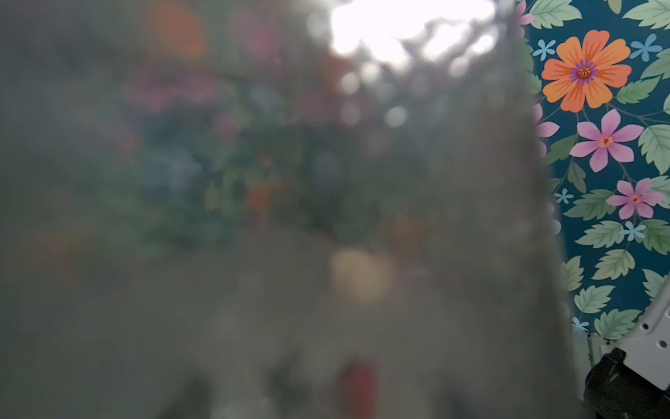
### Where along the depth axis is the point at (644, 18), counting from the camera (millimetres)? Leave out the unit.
480

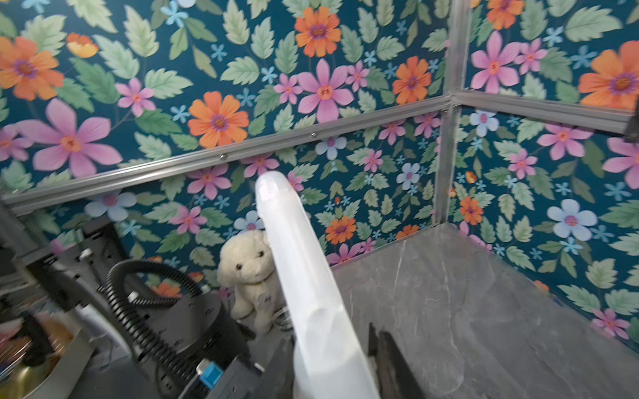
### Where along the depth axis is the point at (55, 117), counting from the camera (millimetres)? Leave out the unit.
467

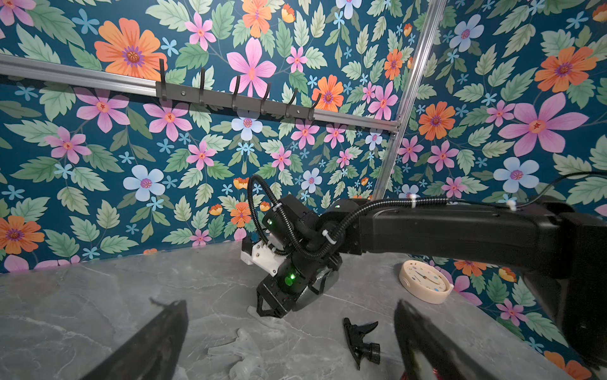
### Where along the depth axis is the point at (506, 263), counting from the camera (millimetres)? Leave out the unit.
215

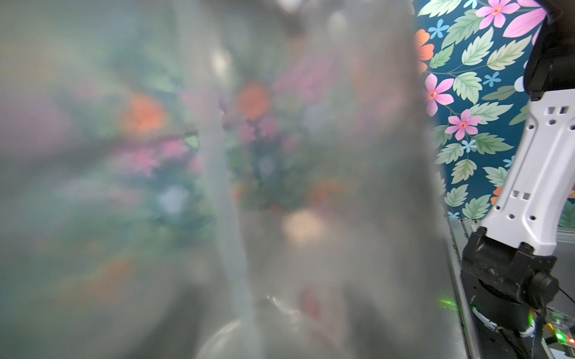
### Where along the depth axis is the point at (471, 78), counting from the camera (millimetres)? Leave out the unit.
464

